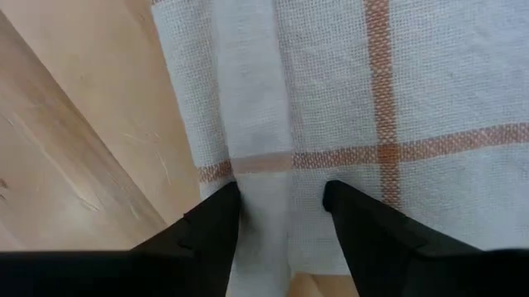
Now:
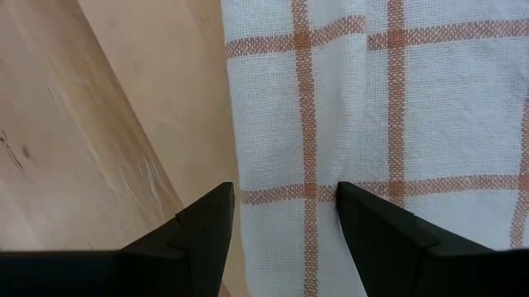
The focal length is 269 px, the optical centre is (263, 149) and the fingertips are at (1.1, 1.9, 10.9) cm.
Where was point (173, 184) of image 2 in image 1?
[151, 203]
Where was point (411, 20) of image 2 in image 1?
out of view
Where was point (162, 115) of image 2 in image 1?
[125, 132]
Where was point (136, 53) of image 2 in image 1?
[80, 64]
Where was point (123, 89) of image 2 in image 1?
[77, 107]
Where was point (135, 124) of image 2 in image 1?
[99, 143]
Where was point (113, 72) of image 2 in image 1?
[62, 90]
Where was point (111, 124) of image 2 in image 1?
[75, 146]
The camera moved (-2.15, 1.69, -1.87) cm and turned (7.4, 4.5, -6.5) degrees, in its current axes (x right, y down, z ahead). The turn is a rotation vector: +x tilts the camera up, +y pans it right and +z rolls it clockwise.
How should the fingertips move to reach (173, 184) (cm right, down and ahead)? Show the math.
Match in image 1: (151, 203)
Lens distortion: small
Corrected for the turn = (151, 203) rotated by (-7.4, -4.5, 6.5) degrees = (113, 228)
Parallax in x = 113 - 173 = -60 px
Pixels from centre = 113 - 263 = -150 px
Depth = (focal length × move right - pixels from centre × move ahead) / parallax = (269 × (-2.15) - (-150) × (-1.87)) / (-60) = (-578.35 - 280.5) / (-60) = -858.85 / (-60) = 14.3 cm
Right of the camera = (x - centre x) × depth / focal length = (173 - 263) × 14.3 / 269 = -4.8 cm
Down from the camera = (y - centre y) × depth / focal length = (184 - 149) × 14.3 / 269 = 1.9 cm
Offset = (right, down, depth) - fingertips = (-4.8, 1.9, 14.3) - (1.1, 1.9, 10.9) = (-5.9, 0.0, 3.4) cm
Between the fingers? no
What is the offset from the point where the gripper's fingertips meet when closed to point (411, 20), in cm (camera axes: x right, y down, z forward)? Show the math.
Match in image 1: out of view, so can't triangulate
Estimated depth ≈ 10.7 cm
Right of the camera = (x - centre x) × depth / focal length = (411 - 263) × 10.7 / 269 = 5.9 cm
Down from the camera = (y - centre y) × depth / focal length = (20 - 149) × 10.7 / 269 = -5.1 cm
Offset = (right, down, depth) - fingertips = (5.9, -5.1, 10.7) - (1.1, 1.9, 10.9) = (4.8, -7.0, -0.2) cm
Between the fingers? no
